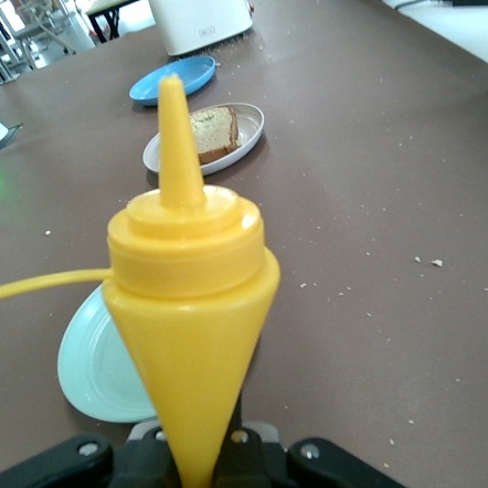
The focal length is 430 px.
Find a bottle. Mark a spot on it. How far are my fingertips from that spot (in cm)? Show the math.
Where the fingertips would meet: pixel (215, 405), depth: about 16.4 cm
Bottle: pixel (190, 289), depth: about 9.7 cm
Ahead = object depth - fingertip depth = 9.7 - 16.4 = -6.7 cm
Right of the fingertips: about -0.1 cm
Down from the fingertips: about -5.1 cm
Distance = sqrt(ahead^2 + right^2 + down^2) = sqrt((-6.7)^2 + (-0.1)^2 + (-5.1)^2) = 8.4 cm
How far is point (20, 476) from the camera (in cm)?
10.0
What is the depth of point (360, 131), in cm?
58.4
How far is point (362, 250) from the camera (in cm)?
42.3
